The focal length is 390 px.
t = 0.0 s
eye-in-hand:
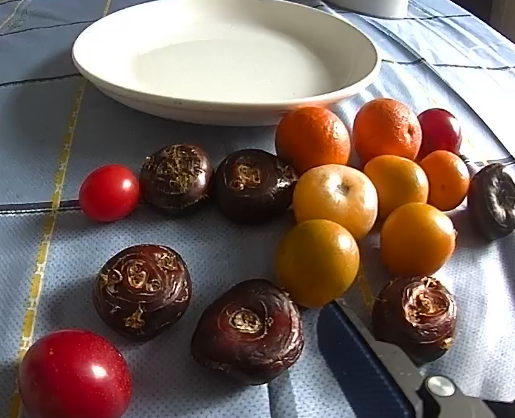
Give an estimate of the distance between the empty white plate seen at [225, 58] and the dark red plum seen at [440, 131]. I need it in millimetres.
~196 mm

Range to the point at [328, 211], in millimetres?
~179 mm

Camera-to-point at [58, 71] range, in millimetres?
~310 mm

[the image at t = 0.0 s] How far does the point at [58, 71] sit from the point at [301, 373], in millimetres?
~323 mm

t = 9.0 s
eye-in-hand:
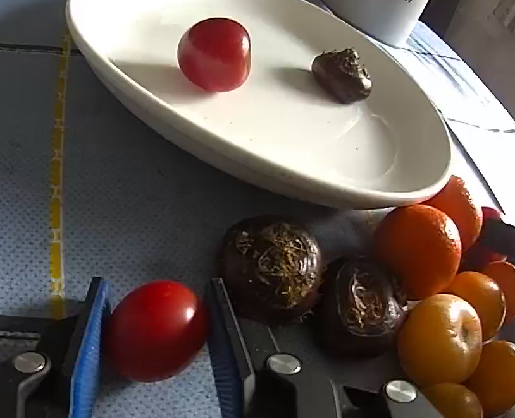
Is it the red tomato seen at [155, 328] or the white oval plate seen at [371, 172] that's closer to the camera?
the red tomato

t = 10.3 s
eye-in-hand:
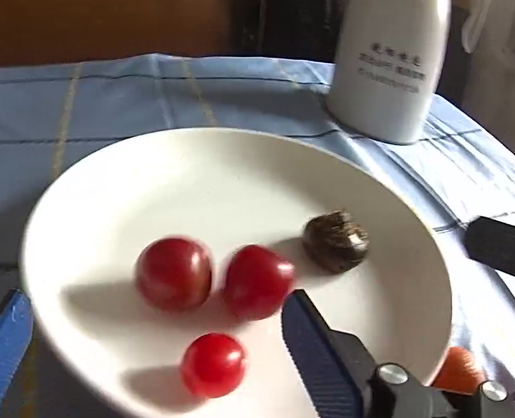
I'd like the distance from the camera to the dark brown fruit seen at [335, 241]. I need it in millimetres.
~237 mm

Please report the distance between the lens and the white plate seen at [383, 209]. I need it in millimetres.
~286 mm

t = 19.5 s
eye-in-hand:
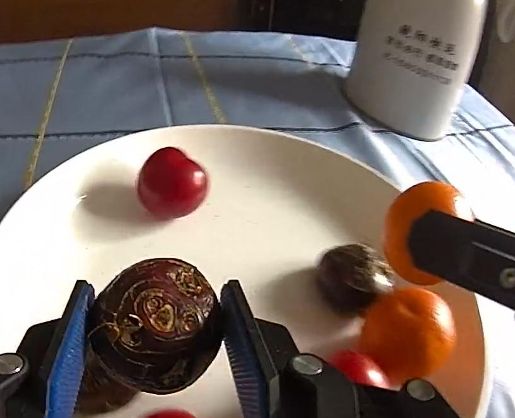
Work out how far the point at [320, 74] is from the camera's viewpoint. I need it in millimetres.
~469 mm

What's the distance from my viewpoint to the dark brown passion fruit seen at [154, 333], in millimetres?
~100 mm

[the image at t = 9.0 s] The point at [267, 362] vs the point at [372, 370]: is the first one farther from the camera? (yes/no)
no

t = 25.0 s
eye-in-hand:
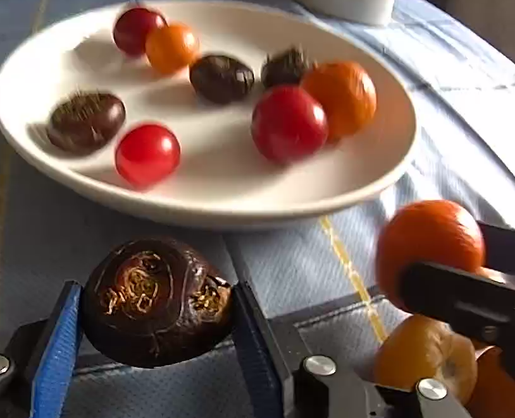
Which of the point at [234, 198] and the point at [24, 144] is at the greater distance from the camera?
the point at [234, 198]

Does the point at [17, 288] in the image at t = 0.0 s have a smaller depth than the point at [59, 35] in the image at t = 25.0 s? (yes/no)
yes

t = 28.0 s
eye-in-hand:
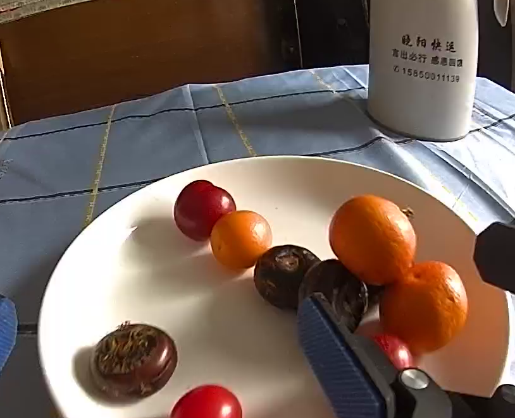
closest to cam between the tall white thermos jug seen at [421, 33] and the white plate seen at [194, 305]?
the white plate

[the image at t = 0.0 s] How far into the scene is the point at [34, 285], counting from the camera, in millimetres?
~159 mm

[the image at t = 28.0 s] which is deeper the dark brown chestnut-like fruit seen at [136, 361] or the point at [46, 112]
the point at [46, 112]

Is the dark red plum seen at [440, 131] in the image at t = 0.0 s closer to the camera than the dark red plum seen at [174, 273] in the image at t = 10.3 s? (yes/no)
no

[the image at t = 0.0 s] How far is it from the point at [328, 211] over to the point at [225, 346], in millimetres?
~79 mm

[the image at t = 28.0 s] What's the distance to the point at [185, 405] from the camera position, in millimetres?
~138 mm

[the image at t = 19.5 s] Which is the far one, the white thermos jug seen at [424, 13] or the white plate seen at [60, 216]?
the white thermos jug

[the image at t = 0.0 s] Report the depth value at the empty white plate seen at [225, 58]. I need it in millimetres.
~330 mm

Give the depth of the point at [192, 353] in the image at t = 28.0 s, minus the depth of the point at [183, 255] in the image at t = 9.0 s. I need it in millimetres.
45 mm

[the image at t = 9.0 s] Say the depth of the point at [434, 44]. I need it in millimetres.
~579 mm

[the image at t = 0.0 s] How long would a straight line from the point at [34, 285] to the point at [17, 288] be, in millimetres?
~9 mm

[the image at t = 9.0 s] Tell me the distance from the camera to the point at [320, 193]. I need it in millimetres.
~146 mm

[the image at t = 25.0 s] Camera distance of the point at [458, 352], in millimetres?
~112 mm

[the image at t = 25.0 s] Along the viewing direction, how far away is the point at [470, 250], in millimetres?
~124 mm

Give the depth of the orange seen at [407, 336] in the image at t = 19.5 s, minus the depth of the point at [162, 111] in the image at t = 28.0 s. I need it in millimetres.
-332 mm

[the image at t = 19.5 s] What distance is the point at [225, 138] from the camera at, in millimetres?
~264 mm

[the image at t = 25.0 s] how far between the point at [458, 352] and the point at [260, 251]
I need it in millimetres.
~97 mm

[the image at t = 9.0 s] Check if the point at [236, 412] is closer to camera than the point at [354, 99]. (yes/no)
yes

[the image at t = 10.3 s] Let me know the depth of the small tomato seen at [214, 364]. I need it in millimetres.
~146 mm

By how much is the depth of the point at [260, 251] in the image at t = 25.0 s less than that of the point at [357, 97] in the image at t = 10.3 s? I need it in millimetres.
276 mm

